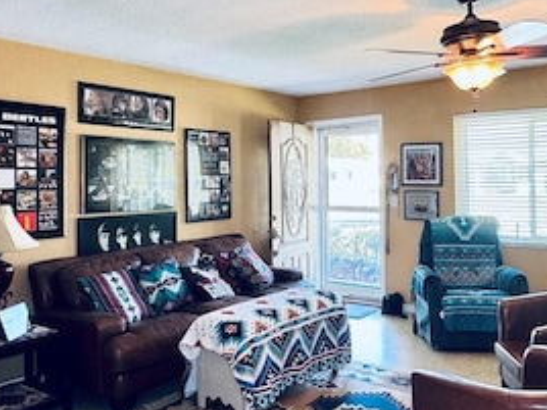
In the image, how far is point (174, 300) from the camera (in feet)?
14.5

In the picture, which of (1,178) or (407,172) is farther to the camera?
(407,172)

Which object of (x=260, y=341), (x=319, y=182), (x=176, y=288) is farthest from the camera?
(x=319, y=182)

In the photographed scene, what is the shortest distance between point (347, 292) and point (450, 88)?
2.62 metres

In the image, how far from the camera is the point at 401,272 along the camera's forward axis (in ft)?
20.1

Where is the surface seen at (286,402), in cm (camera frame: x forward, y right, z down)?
(384, 10, 129)

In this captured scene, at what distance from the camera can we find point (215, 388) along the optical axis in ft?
12.1

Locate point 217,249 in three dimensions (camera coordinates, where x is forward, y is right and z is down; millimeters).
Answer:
(5269, -496, 391)

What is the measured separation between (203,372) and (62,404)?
0.88m

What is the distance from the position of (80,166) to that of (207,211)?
144 centimetres

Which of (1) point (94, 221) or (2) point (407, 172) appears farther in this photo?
(2) point (407, 172)

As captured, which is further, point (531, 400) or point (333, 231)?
point (333, 231)

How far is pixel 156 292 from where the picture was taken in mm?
4341

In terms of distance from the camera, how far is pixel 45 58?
169 inches

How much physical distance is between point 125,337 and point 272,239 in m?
2.76

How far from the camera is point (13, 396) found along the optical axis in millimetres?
3768

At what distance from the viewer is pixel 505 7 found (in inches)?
128

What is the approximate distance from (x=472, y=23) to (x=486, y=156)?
2.98 m

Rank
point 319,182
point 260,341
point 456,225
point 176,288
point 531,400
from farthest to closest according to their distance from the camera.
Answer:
point 319,182, point 456,225, point 176,288, point 260,341, point 531,400

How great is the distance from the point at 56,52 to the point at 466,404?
373 centimetres

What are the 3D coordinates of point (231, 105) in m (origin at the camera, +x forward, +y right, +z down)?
(5.94, -0.42, -1.05)

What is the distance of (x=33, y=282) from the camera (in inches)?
163

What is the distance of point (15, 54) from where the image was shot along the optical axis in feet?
13.5
